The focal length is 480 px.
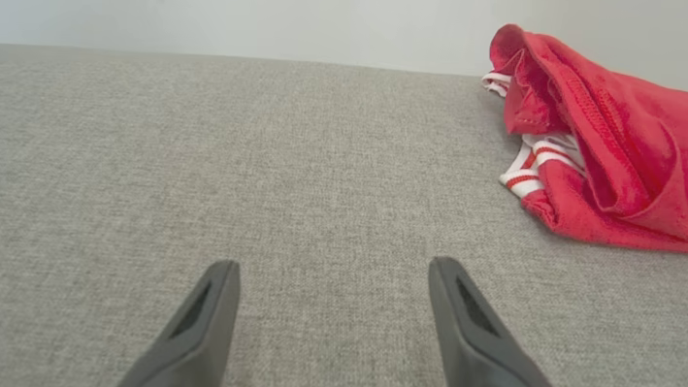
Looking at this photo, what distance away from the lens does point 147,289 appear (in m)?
0.138

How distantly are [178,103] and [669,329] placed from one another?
0.226 m

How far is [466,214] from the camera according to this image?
182mm

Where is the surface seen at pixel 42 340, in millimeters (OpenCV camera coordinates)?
(-79, 38, 120)

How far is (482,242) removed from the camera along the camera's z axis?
169mm

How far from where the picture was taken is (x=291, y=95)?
26.6 centimetres

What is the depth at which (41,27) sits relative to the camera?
51.4cm

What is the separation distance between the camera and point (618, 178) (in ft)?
0.564

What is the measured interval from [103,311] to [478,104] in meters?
0.229

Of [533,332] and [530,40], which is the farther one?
[530,40]

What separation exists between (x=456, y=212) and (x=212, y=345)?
119 millimetres

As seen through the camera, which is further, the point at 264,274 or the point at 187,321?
the point at 264,274

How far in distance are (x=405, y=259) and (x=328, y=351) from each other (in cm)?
4.6

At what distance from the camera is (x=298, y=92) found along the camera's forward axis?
272 millimetres

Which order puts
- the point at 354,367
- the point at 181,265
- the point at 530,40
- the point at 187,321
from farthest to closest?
the point at 530,40, the point at 181,265, the point at 354,367, the point at 187,321

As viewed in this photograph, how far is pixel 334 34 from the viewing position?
0.512 m

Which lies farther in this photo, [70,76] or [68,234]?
[70,76]

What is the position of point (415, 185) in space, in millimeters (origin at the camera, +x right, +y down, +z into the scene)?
(29, -3, 196)

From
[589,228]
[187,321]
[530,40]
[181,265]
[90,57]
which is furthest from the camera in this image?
[90,57]

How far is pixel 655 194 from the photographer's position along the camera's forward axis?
0.551 ft

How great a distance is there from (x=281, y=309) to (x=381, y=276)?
34 mm

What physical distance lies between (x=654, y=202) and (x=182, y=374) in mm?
160

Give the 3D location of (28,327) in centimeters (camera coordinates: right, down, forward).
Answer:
(-8.4, 3.5, 12.3)
